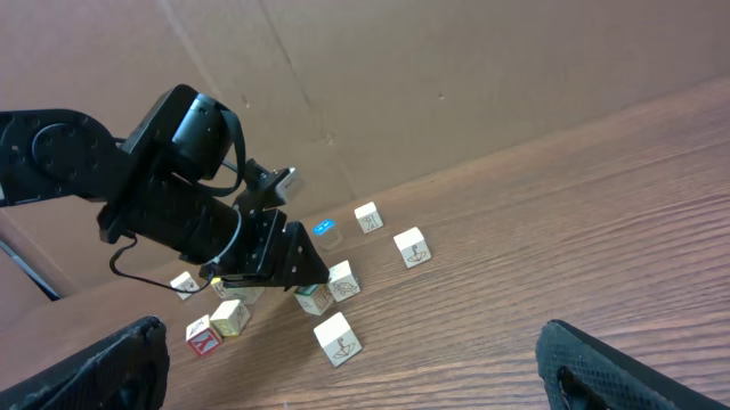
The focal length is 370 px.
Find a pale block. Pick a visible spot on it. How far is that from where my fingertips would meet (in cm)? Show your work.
Where the fingertips would meet: at (360, 339), depth ≈ 9.5 cm
Pale block: at (340, 345), depth ≈ 33.2 cm
Forward = object depth − fingertip depth = 33.2 − 9.5 = 23.7 cm
Right of the fingertips ≈ -1.9 cm
Down from the fingertips ≈ 9.3 cm
Distance = √(forward² + right² + down²) = √(23.7² + (-1.9)² + 9.3²) = 25.5 cm
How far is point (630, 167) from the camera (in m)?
0.409
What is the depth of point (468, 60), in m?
0.526
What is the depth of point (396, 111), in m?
0.575
